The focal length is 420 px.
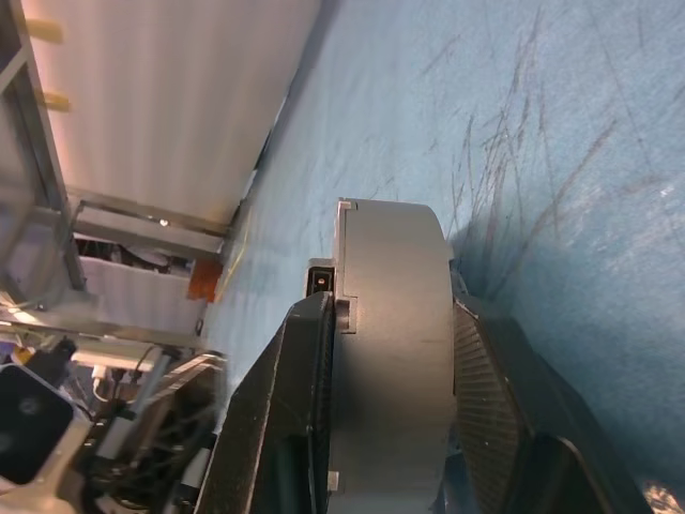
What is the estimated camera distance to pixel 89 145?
82.8cm

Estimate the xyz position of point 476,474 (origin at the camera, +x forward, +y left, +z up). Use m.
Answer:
(0.073, -0.024, -0.037)

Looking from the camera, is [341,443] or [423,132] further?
[423,132]

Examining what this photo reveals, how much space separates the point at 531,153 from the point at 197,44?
0.679 m

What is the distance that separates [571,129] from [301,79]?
567 millimetres

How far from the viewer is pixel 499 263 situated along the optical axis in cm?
13.3

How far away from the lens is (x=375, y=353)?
8.6cm

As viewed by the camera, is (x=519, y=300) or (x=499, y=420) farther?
(x=519, y=300)

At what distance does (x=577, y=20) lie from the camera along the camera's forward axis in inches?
4.90

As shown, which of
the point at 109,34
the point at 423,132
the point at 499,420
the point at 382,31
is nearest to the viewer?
the point at 499,420

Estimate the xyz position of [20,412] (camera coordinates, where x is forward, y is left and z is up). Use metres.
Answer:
(0.168, 0.127, -0.061)

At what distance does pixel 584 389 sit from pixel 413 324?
0.044 meters

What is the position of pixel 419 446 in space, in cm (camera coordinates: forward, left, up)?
(8.6, -1.6, -3.7)

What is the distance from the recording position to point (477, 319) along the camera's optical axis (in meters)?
0.080

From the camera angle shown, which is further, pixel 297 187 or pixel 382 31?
pixel 297 187

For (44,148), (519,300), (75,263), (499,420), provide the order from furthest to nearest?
(75,263)
(44,148)
(519,300)
(499,420)

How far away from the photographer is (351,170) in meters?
0.295

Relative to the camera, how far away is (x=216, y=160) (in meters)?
0.852

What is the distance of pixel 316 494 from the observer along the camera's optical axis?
63 millimetres

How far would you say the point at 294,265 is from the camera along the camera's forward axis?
1.269 ft

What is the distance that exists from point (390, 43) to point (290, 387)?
272mm

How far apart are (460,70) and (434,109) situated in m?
0.021

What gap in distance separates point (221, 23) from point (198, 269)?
2.010 ft
